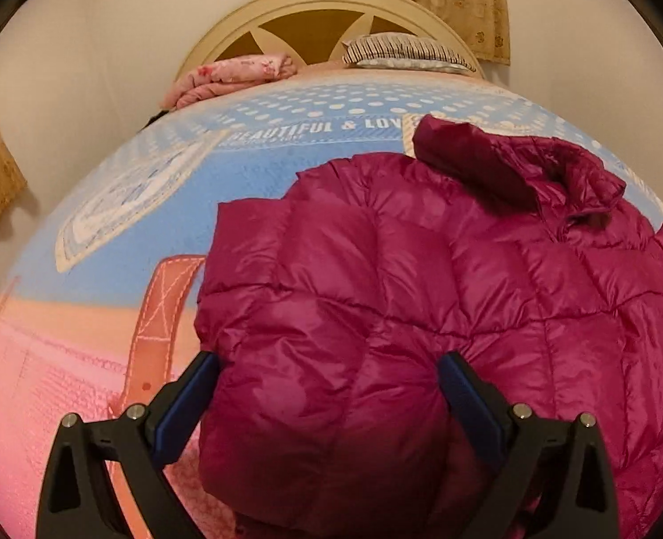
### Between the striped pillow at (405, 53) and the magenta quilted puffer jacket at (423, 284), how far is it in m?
1.285m.

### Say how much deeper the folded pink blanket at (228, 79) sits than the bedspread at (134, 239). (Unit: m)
0.585m.

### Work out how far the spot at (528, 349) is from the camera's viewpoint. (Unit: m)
0.095m.

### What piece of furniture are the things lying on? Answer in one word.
Bed

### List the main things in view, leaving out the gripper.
Puffer jacket, bed with printed bedspread, folded pink cloth, striped pillow, headboard, curtains

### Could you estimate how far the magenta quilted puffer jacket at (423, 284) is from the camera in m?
0.125m.

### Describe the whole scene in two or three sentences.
A magenta quilted puffer jacket lies partly folded on a bed covered with a printed blue, pink and orange bedspread. A folded pink floral cloth and a striped pillow are at the far end, near a rounded headboard. Two dark gripper fingers reach in from the bottom of the view.

